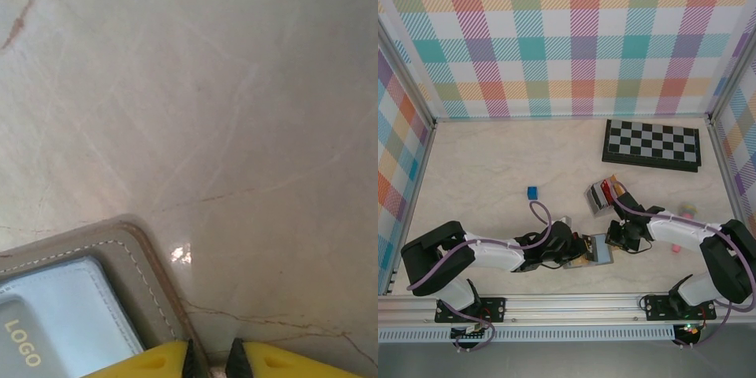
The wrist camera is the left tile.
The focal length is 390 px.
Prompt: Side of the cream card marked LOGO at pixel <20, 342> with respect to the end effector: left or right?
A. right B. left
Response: B

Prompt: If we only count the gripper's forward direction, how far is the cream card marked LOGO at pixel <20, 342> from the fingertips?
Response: 0.013 metres

